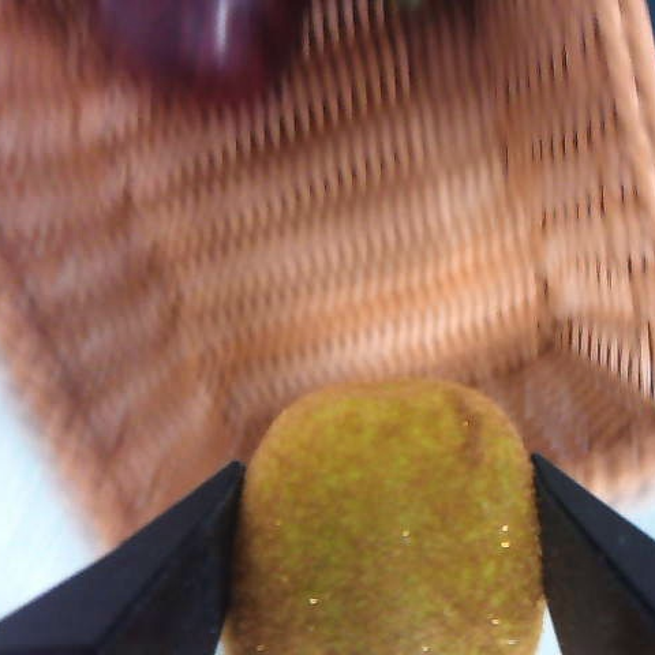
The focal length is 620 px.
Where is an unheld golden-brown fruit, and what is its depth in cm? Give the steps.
Location: (388, 538)
Edge pixels: (240, 517), (536, 517)
Size in the image = 536 - 240 = 296 px
Actual size: about 4.8 cm
Depth = focal length * actual size / size in the image = 620 * 4.8 / 296 = 10.1 cm
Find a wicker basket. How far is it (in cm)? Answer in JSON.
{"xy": [452, 201], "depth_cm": 22.6}
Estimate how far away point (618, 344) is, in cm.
20.2
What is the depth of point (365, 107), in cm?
22.0
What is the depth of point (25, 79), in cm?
19.8
